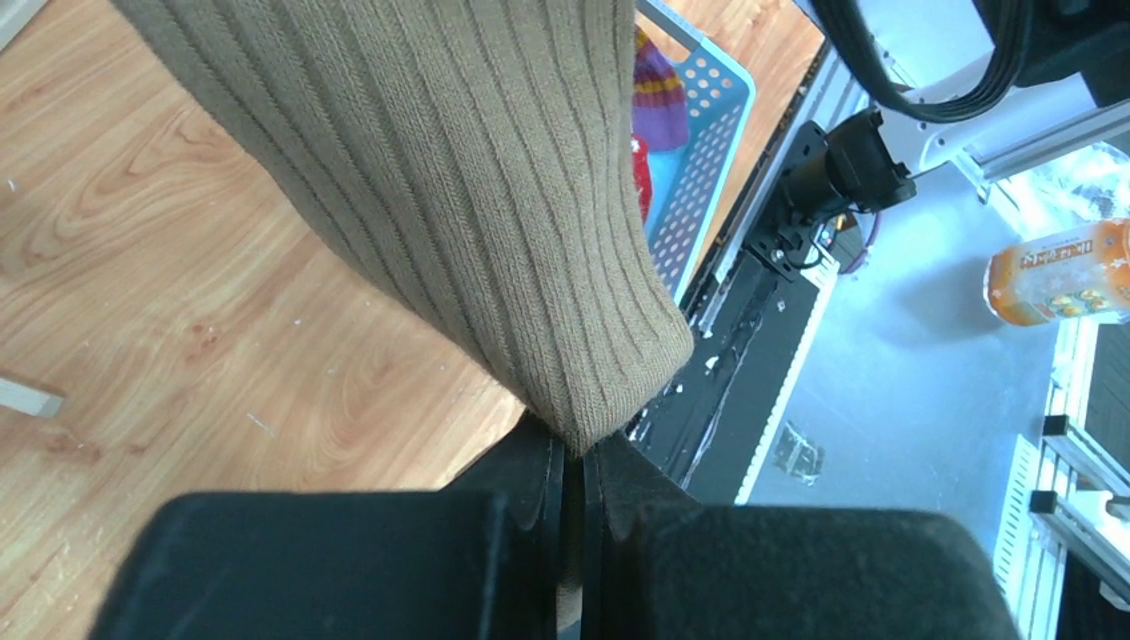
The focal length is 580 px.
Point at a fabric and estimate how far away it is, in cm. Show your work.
Pixel: (661, 126)
Endpoints: (657, 50), (662, 150)
Size in the image = √((662 − 657)² + (150 − 50)²) = 100 px
True size ≈ 8.5 cm
Depth = focal length × true size / size in the image = 580 × 8.5 / 100 = 49.3 cm
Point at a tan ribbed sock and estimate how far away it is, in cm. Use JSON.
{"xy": [429, 114], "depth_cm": 9.1}
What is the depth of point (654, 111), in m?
0.52
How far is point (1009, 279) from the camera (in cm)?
70.7
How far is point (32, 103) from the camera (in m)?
0.35
